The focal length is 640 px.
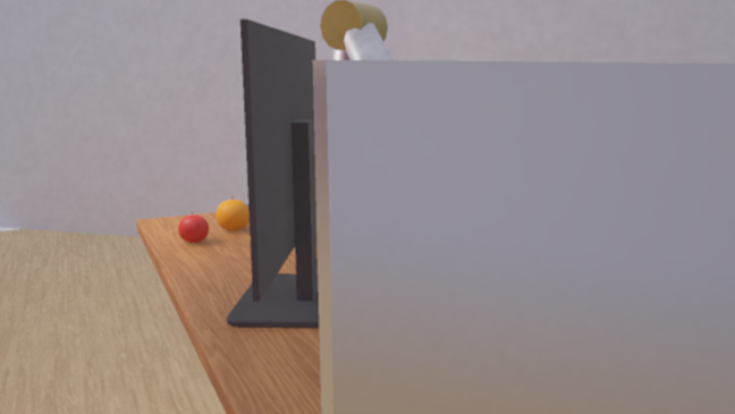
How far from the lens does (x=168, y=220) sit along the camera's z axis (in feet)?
5.158

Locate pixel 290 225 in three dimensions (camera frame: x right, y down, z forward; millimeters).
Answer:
(-111, 26, 940)

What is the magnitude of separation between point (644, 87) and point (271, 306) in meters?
0.668

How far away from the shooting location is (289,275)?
111.1 cm

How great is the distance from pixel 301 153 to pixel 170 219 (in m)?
0.759

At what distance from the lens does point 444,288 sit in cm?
38.9

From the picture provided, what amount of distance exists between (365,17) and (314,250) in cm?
48.0

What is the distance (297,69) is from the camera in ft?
3.250

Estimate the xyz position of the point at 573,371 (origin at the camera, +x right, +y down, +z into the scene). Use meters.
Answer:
(0.145, 0.116, 0.450)

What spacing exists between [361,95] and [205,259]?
96.6 centimetres

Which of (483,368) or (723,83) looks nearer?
(483,368)

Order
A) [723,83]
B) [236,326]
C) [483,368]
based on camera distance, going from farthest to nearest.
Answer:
[236,326], [723,83], [483,368]

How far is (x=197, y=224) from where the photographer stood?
134.0 cm

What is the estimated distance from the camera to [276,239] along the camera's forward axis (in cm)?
83.6

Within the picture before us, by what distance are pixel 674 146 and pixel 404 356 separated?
0.247 m

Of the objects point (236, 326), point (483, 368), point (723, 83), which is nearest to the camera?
point (483, 368)

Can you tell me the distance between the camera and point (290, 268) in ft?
3.879

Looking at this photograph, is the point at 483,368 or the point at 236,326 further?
the point at 236,326

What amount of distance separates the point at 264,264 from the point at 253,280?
0.035 m

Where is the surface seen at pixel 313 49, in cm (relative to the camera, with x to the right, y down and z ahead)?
(-9.6, -28.2, 115.5)

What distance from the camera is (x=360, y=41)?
3.875ft

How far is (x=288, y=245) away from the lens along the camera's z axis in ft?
3.030

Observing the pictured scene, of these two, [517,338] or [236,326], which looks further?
[236,326]
